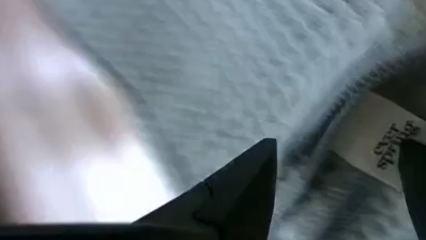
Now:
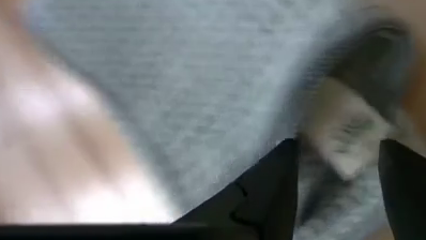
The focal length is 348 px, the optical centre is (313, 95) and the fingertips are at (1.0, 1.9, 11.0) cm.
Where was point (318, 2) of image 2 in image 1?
[367, 14]
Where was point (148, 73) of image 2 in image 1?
[168, 67]
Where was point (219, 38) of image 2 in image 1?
[251, 38]
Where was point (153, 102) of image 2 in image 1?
[172, 98]
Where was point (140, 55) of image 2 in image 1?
[161, 47]
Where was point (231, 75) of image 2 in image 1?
[260, 80]
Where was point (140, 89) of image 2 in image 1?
[158, 82]
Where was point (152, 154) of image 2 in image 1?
[167, 154]
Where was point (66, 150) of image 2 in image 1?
[74, 123]
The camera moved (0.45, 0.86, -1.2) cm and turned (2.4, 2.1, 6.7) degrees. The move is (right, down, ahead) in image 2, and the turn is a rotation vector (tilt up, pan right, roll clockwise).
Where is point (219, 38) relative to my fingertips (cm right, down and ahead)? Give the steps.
Match in image 1: (251, 38)
Lens distortion: small
Corrected for the turn = (251, 38) rotated by (-2.4, -2.1, -6.7) degrees = (233, 61)
Parallax in y = 61 - 38 = 23 px
Pixels from centre = 61 - 95 = -34 px
Depth = (focal length × move down - pixels from centre × move ahead) / parallax = (348 × 0.86 - (-34) × (-1.2)) / 23 = (299.28 - 40.8) / 23 = 258.48 / 23 = 11.2 cm
Right of the camera = (x - centre x) × depth / focal length = (219 - 313) × 11.2 / 348 = -3.0 cm
Down from the camera = (y - centre y) × depth / focal length = (38 - 95) × 11.2 / 348 = -1.8 cm
From the fingertips = (right, down, depth) - fingertips = (-3.0, -1.8, 11.2) - (1.0, 1.9, 11.0) = (-4.0, -3.7, 0.2) cm
Would the fingertips close on that exact spot? no
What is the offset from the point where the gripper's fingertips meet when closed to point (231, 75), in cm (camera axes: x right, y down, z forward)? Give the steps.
Match in image 1: (260, 80)
Lens distortion: small
Corrected for the turn = (260, 80) rotated by (-2.4, -2.1, -6.7) degrees = (246, 102)
Parallax in y = 102 - 75 = 27 px
Pixels from centre = 102 - 95 = 7 px
Depth = (focal length × move down - pixels from centre × move ahead) / parallax = (348 × 0.86 - 7 × (-1.2)) / 27 = (299.28 - (-8.4)) / 27 = 307.68 / 27 = 11.4 cm
Right of the camera = (x - centre x) × depth / focal length = (231 - 313) × 11.4 / 348 = -2.7 cm
Down from the camera = (y - centre y) × depth / focal length = (75 - 95) × 11.4 / 348 = -0.7 cm
From the fingertips = (right, down, depth) - fingertips = (-2.7, -0.7, 11.4) - (1.0, 1.9, 11.0) = (-3.7, -2.6, 0.4) cm
Would the fingertips close on that exact spot? no
